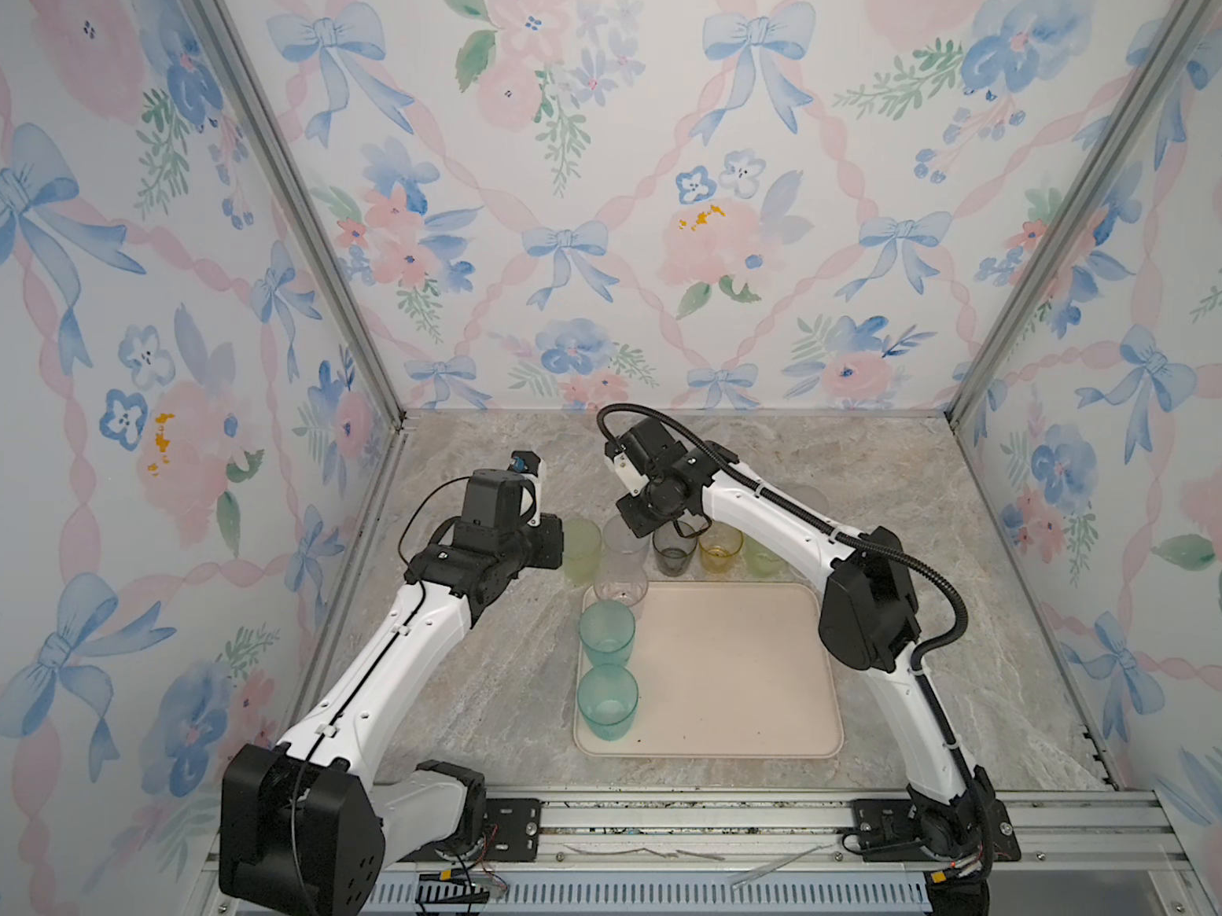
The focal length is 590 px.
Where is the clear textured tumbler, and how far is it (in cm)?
(625, 581), 95.6 cm
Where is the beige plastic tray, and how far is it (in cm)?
(745, 672), 89.0 cm
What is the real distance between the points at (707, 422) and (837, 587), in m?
0.721
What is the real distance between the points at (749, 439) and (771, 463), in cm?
8.0
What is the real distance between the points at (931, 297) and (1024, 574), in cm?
53.4
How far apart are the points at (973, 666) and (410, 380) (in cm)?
115.2
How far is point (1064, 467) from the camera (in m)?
0.977
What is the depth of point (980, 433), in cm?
122.2
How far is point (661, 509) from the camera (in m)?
0.805
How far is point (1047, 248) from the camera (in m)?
0.976
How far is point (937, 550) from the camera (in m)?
1.039
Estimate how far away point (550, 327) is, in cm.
112.7
